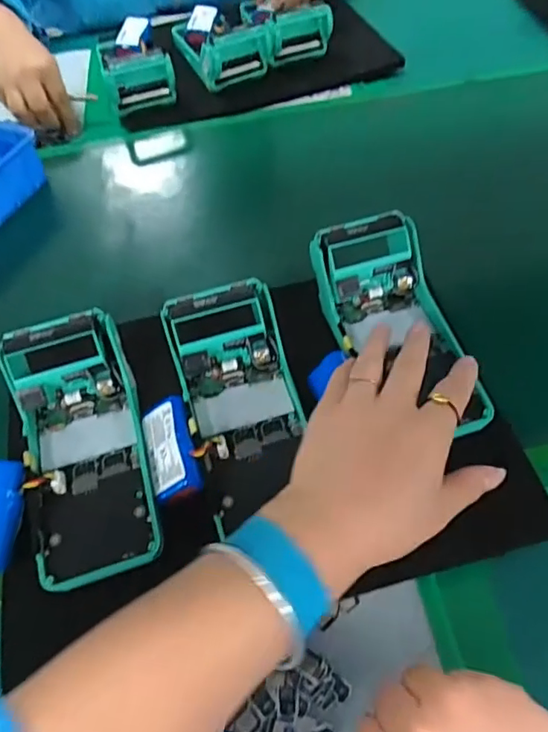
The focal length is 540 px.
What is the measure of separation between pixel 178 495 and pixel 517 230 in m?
0.74

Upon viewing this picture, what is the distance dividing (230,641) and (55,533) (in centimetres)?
16.1

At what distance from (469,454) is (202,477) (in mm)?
175

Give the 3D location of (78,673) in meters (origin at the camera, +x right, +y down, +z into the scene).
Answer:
(-0.074, 0.116, 0.204)

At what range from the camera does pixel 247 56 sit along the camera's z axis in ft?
2.11

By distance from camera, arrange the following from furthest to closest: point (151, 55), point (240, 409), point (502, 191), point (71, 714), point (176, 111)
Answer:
point (502, 191) > point (176, 111) > point (151, 55) > point (240, 409) > point (71, 714)

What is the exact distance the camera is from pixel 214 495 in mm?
342

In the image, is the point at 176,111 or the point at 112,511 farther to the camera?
the point at 176,111

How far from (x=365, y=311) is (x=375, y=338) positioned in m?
0.08

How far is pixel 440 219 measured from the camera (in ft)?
2.94

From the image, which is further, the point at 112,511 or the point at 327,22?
the point at 327,22

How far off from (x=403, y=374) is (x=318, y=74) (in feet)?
1.65

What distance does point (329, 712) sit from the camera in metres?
0.30

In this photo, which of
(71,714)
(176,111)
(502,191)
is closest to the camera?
(71,714)

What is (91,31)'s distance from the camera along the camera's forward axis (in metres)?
0.79

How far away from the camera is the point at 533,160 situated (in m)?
0.82

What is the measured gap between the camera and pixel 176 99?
653 mm

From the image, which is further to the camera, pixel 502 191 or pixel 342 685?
pixel 502 191

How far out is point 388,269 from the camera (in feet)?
1.32

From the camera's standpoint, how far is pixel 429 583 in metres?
0.34

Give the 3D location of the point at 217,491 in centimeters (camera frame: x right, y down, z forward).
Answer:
(-3.6, 8.0, 34.4)

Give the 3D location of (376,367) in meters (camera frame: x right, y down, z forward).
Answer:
(0.063, 0.001, 0.331)

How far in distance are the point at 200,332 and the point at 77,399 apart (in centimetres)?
9.9
